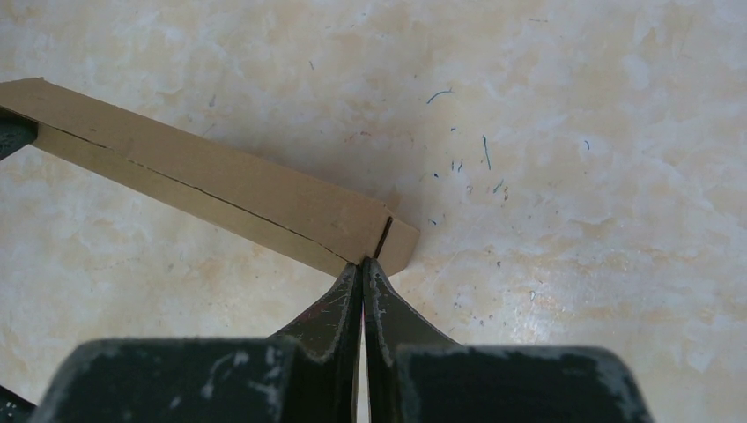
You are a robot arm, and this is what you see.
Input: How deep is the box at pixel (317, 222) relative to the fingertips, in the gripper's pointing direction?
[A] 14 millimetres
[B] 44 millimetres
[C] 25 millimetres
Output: A
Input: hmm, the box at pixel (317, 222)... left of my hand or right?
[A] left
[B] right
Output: A
